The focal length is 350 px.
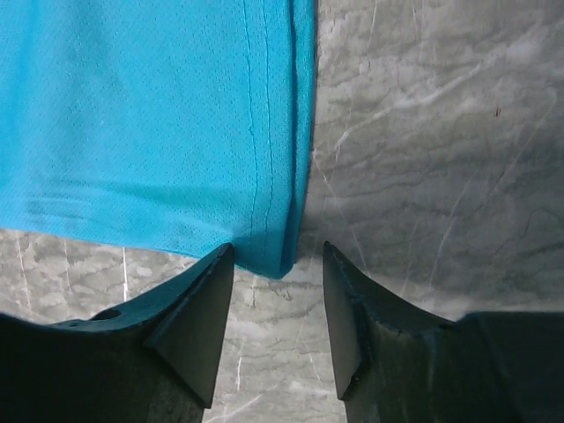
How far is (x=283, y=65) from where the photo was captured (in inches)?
4.76

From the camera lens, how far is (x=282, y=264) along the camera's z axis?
0.156 m

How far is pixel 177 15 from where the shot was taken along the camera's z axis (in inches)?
4.87

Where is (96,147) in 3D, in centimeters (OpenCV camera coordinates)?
(-8.9, -2.9, 15.8)

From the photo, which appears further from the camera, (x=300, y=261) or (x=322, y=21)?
(x=300, y=261)

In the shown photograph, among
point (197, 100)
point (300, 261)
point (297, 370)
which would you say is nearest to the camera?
point (197, 100)

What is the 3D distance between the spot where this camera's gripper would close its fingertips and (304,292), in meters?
0.028

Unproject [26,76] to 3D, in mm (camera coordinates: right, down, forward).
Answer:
(-115, -59, 150)

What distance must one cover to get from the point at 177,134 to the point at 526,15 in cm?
12.6

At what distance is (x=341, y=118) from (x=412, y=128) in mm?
25

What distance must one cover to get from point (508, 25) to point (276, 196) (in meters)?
0.095

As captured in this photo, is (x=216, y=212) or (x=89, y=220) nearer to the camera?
(x=216, y=212)

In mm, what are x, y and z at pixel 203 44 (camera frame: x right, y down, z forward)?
(-32, -60, 126)

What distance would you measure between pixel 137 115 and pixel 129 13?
0.124 ft

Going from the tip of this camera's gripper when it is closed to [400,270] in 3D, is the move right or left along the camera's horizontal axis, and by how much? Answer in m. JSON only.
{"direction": "right", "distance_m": 0.052}

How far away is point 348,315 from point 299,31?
0.301ft

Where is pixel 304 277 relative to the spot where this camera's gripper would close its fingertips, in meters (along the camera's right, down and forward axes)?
(0.012, 0.013, 0.011)

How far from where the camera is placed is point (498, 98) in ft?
0.356

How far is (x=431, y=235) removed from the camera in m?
0.134

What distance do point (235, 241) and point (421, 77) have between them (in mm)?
98

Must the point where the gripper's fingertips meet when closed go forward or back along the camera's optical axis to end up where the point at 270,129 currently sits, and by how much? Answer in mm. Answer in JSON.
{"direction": "back", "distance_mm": 18}

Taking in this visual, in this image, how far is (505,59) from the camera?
0.104 m

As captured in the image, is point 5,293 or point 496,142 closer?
point 496,142

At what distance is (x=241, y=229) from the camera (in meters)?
0.152

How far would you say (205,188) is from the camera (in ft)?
0.497

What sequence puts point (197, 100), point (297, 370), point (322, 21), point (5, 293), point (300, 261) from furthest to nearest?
point (5, 293) → point (297, 370) → point (300, 261) → point (197, 100) → point (322, 21)

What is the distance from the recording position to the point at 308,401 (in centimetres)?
19.7
